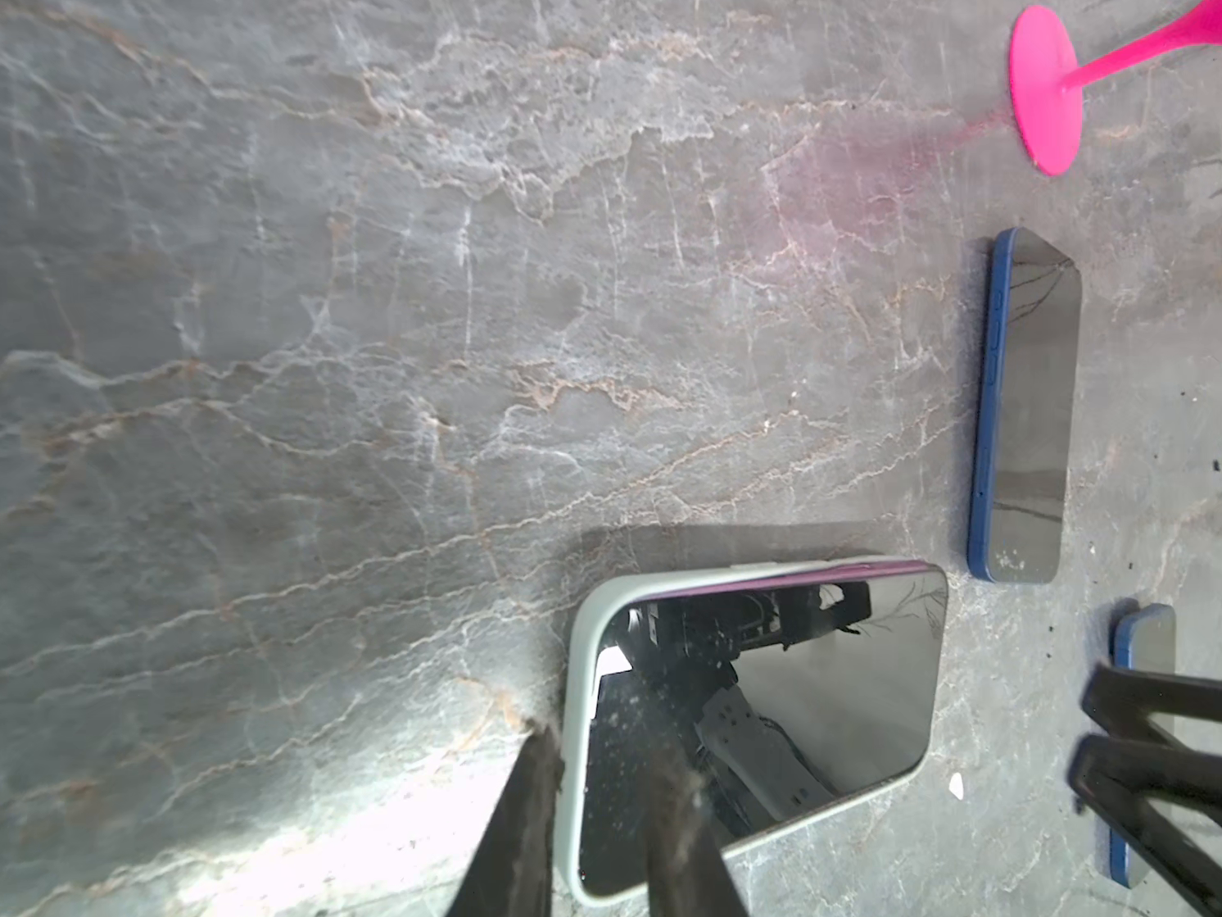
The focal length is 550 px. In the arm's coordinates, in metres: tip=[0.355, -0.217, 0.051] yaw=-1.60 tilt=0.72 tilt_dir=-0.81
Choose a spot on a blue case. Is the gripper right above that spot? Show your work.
Blue case: at (979, 524)
Where the gripper would land: (504, 682)
Gap right in the image ≈ 0.212 m
Gap up in the image ≈ 0.022 m
Image right, in the arm's axes = (cos(yaw), sin(yaw)) = (cos(-1.60), sin(-1.60)) = (-0.029, -1.000)
Image up, in the arm's axes = (-sin(yaw), cos(yaw)) = (1.000, -0.029)
Move = gap right · image right + gap up · image up = 0.212 · (-0.029, -1.000) + 0.022 · (1.000, -0.029) = (0.016, -0.213) m
Goal = tip + move = (0.355, -0.217) + (0.016, -0.213) = (0.371, -0.430) m
Distance to move = √(0.016² + (-0.213)²) = 0.214 m
Lined up (within 0.02 m)? 0.214 ≥ 0.02, so no
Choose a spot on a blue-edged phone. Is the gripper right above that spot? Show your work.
Blue-edged phone: at (1034, 278)
Where the gripper would land: (504, 682)
Gap right in the image ≈ 0.246 m
Gap up in the image ≈ 0.124 m
Image right, in the arm's axes = (cos(yaw), sin(yaw)) = (cos(-1.60), sin(-1.60)) = (-0.029, -1.000)
Image up, in the arm's axes = (-sin(yaw), cos(yaw)) = (1.000, -0.029)
Move = gap right · image right + gap up · image up = 0.246 · (-0.029, -1.000) + 0.124 · (1.000, -0.029) = (0.117, -0.250) m
Goal = tip + move = (0.355, -0.217) + (0.117, -0.250) = (0.472, -0.467) m
Distance to move = √(0.117² + (-0.250)²) = 0.276 m
Lined up (within 0.02 m)? 0.276 ≥ 0.02, so no
